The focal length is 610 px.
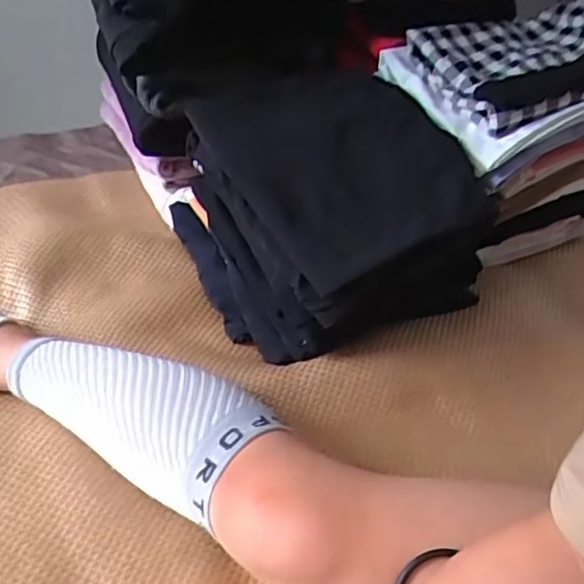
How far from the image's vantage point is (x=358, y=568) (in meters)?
0.380

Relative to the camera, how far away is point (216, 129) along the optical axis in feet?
1.856

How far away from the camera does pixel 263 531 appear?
39.8 cm

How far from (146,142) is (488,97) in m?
0.359

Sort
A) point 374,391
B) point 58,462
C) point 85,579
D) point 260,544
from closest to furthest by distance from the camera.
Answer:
point 260,544, point 85,579, point 58,462, point 374,391

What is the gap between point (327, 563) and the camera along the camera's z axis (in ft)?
1.247

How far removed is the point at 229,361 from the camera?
0.611 meters

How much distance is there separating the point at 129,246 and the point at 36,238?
0.109 metres

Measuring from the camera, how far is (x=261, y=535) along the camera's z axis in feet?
1.306

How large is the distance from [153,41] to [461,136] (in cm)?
32.1

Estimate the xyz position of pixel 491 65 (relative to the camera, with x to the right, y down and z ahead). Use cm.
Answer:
(21.1, -24.0, 65.0)

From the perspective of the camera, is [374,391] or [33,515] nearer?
[33,515]

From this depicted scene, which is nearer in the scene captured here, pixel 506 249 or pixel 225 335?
pixel 225 335

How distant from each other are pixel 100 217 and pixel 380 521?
52.9cm

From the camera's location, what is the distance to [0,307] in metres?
0.648

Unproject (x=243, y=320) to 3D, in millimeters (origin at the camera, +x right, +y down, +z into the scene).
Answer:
(-50, 29, 642)

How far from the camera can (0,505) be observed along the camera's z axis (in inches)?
19.12

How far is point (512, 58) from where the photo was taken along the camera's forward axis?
0.653m

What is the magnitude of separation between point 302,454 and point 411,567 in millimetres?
107

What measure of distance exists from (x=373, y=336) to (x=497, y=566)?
311 millimetres

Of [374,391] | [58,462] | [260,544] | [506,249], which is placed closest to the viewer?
[260,544]

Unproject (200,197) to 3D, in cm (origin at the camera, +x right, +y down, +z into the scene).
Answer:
(-9.7, -10.0, 64.8)

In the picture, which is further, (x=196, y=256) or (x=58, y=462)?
(x=196, y=256)
